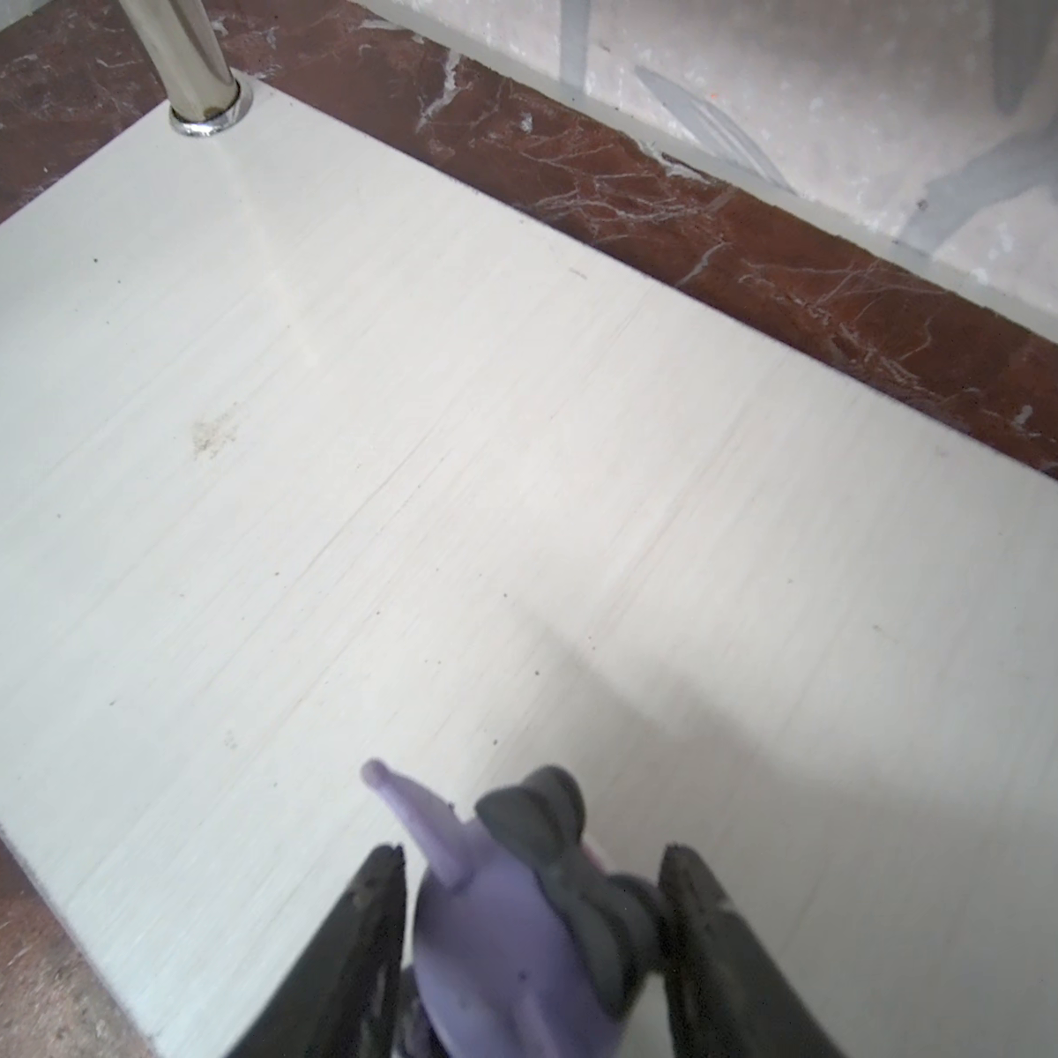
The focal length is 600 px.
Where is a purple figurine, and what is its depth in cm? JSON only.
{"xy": [537, 935], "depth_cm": 7.7}
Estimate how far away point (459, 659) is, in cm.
13.3
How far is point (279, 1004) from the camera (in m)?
0.064
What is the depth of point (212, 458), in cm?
16.0
